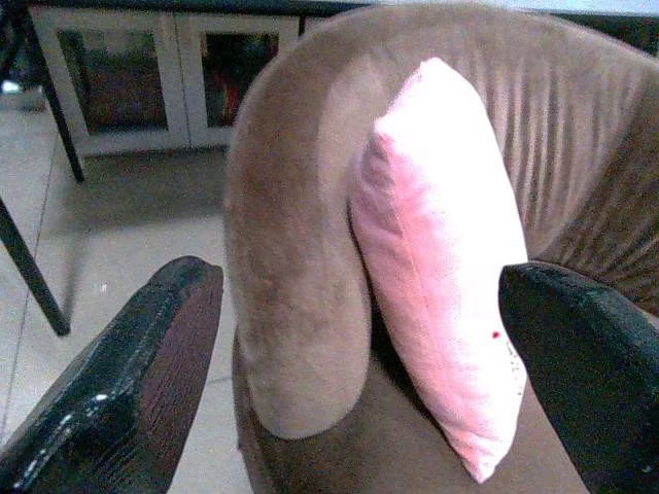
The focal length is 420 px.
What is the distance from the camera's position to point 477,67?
543 millimetres

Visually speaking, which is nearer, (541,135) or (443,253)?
(443,253)

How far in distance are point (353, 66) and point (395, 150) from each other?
172mm

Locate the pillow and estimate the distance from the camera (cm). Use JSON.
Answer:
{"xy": [444, 268], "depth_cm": 32.5}

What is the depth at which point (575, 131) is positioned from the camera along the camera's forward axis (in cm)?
58.5

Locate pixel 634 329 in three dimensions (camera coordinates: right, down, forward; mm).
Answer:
(48, 14, 66)

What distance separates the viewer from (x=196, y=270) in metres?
0.087

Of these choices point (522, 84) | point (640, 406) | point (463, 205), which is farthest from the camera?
point (522, 84)

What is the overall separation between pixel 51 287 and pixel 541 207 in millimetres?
1203

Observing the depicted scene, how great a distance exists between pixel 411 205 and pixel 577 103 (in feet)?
1.398

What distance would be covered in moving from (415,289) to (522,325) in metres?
0.246

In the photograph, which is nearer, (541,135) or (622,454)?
(622,454)

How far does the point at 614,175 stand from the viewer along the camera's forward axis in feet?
2.004

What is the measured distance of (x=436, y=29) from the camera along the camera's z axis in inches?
20.79

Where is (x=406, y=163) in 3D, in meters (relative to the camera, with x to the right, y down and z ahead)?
(0.056, -0.058, 0.304)

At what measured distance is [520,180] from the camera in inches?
22.88

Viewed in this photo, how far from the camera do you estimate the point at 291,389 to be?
326 millimetres

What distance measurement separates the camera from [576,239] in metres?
0.653
